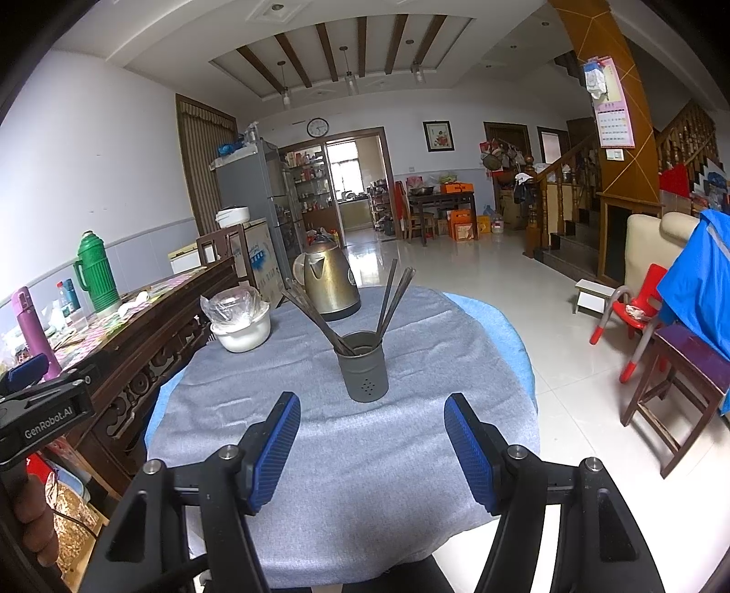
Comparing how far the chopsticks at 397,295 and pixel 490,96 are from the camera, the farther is pixel 490,96.
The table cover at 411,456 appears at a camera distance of 348mm.
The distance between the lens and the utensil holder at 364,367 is 429mm.
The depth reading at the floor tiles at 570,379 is 1111mm.
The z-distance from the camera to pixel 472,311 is 669mm.
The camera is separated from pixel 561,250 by 2413mm.
